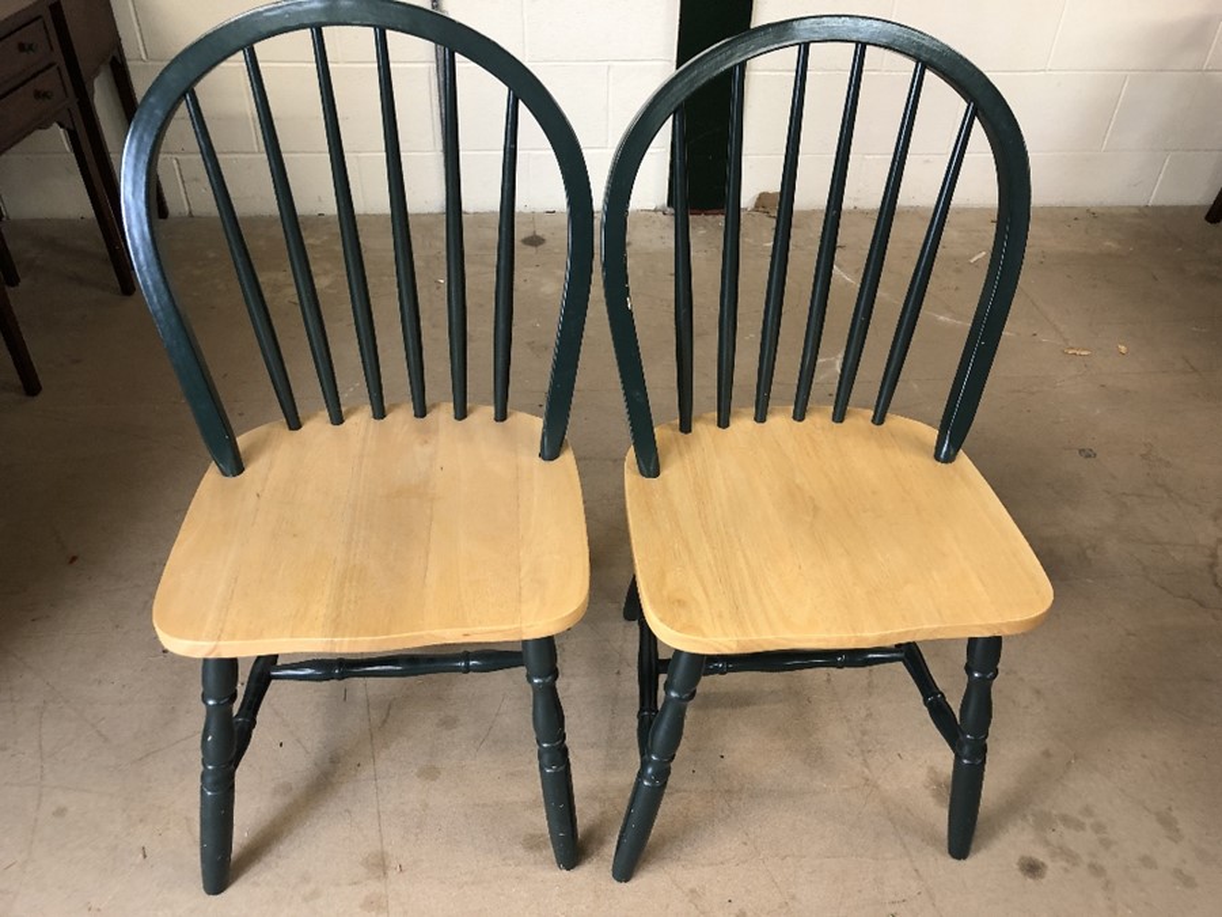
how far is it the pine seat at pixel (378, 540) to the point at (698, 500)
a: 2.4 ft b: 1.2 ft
b: 1.2 ft
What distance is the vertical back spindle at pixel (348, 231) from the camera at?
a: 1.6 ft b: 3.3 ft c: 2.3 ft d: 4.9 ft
d: 4.9 ft
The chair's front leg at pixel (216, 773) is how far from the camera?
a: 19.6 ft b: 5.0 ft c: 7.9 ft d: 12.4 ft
b: 5.0 ft
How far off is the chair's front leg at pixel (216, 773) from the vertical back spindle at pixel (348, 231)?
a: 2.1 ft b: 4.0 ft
a: 2.1 ft
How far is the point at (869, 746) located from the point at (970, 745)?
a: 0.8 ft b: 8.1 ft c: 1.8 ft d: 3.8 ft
a: 0.8 ft
